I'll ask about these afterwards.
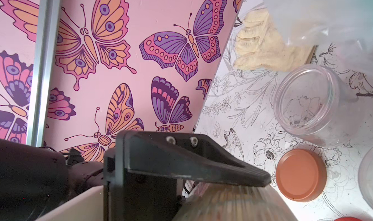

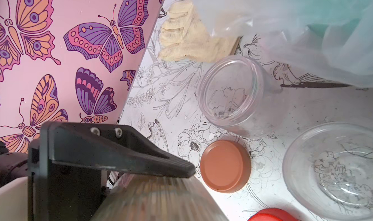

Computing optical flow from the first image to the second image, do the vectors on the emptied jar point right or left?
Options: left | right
left
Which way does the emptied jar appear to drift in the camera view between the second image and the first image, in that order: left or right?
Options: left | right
right
